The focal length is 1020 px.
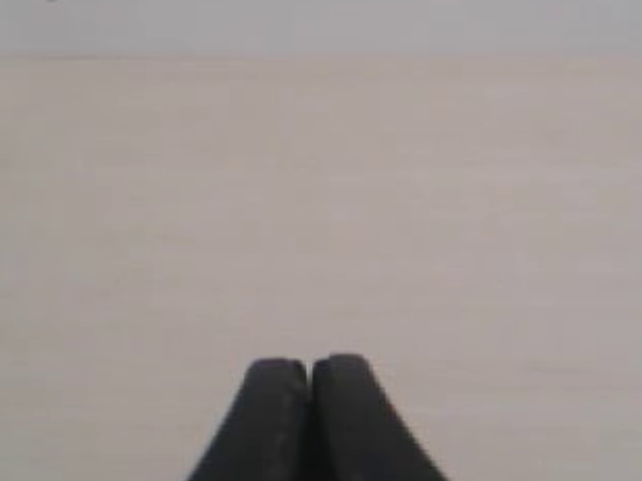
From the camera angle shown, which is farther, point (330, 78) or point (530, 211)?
point (330, 78)

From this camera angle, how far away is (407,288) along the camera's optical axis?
0.487m

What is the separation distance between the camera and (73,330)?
17.86 inches

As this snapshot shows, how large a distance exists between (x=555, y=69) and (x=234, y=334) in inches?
14.05

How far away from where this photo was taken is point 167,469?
38.8 centimetres

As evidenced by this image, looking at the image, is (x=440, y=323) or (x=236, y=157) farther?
(x=236, y=157)

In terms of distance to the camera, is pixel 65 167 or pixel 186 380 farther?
pixel 65 167

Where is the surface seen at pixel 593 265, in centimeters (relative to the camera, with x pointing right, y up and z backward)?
(13.2, -1.2, -50.8)

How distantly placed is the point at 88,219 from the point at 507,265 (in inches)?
8.38

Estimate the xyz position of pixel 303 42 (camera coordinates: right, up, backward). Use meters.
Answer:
(-0.012, 0.139, -0.710)

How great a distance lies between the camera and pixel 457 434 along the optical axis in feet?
1.339

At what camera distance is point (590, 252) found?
0.516 m

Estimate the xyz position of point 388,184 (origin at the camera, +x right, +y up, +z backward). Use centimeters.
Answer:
(3.7, 3.1, -56.8)

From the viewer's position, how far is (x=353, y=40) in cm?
71.1

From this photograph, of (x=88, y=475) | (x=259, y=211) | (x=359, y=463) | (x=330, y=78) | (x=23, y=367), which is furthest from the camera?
(x=330, y=78)

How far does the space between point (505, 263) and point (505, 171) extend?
9.3cm

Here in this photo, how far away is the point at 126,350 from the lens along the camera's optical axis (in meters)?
0.443

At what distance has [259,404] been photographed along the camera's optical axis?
104 millimetres

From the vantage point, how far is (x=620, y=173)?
0.584 metres

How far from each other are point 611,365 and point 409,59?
329mm

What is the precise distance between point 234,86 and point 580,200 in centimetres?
23.8

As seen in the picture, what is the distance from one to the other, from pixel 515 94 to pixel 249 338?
0.996 feet

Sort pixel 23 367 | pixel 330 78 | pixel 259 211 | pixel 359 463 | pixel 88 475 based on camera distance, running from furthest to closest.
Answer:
pixel 330 78 > pixel 259 211 > pixel 23 367 > pixel 88 475 > pixel 359 463
